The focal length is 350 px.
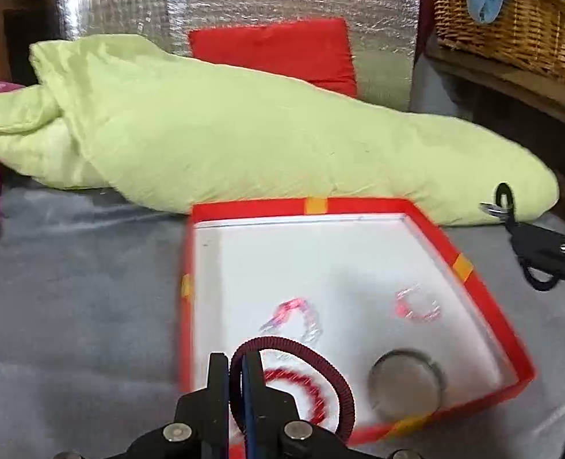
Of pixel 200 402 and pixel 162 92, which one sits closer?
pixel 200 402

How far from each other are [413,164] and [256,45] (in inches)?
22.89

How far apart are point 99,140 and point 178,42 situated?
2.065 ft

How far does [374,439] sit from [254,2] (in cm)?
94.4

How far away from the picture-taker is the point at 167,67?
15.33 inches

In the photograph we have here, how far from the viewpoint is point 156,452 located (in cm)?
6.3

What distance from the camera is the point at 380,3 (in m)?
0.80

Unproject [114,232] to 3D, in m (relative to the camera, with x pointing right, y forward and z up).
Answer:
(-0.196, 0.382, 0.000)

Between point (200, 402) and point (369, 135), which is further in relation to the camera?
point (369, 135)

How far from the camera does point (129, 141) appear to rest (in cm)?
33.5

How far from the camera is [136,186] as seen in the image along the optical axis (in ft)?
1.17

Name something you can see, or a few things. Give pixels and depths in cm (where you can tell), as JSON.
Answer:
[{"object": "red tray", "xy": [491, 314], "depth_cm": 27.6}, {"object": "maroon cord bracelet", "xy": [341, 388]}]

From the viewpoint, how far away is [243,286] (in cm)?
30.9

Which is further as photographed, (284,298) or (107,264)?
(107,264)

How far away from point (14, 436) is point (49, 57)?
43.2 centimetres

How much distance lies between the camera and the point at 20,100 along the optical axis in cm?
33.2

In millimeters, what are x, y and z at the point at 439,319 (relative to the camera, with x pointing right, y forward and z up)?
(143, 287, -75)

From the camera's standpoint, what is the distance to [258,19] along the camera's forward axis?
0.81 metres
